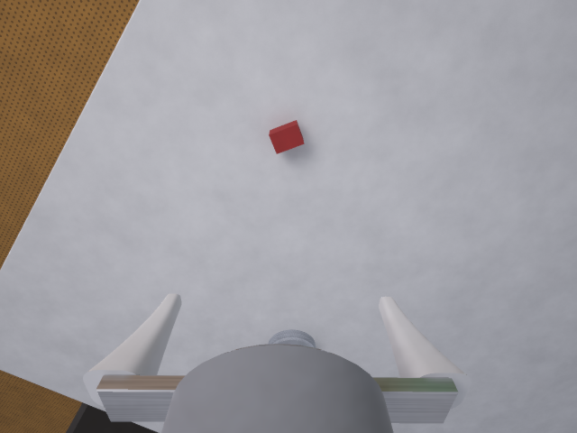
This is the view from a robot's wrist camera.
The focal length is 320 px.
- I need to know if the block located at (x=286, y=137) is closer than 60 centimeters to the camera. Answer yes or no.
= Yes
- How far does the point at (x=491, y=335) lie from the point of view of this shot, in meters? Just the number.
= 0.592
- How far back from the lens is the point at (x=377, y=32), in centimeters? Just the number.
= 35.7
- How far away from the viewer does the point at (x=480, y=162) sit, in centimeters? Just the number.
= 43.1
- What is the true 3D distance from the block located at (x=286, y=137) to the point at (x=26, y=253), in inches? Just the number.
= 17.6
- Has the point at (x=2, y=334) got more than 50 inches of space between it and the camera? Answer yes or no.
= No
